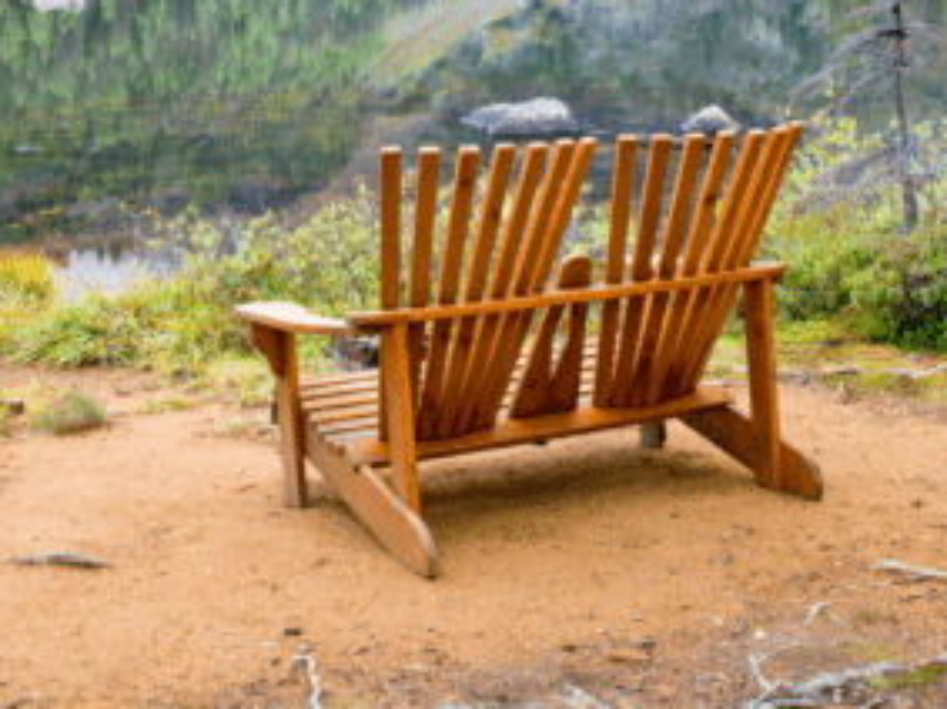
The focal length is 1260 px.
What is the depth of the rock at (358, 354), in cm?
784.0
